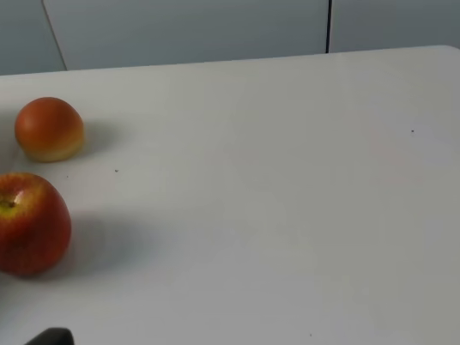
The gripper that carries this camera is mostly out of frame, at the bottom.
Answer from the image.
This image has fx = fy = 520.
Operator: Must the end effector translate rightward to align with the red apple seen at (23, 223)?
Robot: No
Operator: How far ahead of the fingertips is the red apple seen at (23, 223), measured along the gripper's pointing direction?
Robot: ~27.4 cm
